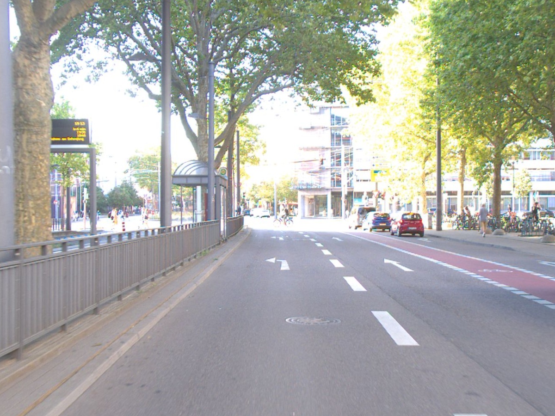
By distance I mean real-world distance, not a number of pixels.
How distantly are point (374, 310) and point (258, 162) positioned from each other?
45.9 m

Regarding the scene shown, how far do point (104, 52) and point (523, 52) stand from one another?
23.5 m

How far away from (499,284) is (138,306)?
831 centimetres

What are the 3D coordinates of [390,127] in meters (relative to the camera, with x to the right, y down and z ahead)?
(8.71, -5.89, 57.26)

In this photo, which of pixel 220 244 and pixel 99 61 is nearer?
pixel 220 244

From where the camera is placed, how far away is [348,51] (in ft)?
128

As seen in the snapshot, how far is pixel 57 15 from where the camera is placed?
12214 millimetres

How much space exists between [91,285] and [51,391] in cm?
318

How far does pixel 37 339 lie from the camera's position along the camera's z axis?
701cm

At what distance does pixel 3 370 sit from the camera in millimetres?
6238

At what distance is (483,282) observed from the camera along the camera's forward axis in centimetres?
1659

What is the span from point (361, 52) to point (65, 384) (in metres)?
36.7

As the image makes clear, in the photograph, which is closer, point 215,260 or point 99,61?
point 215,260

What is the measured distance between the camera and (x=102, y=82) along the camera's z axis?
42366mm

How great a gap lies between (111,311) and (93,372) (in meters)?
3.21

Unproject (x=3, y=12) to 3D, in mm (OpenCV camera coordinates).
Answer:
(-2483, -1692, 6849)

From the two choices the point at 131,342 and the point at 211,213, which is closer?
the point at 131,342

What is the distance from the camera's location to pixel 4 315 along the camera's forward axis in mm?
6228

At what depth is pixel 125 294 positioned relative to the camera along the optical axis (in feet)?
39.0

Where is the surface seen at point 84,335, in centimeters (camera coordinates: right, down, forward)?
(-211, 133, 823)

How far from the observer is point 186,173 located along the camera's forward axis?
104 ft

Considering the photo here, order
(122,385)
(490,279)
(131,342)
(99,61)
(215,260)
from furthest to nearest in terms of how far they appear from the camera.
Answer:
(99,61) > (215,260) > (490,279) > (131,342) > (122,385)

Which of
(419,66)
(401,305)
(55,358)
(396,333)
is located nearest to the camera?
(55,358)
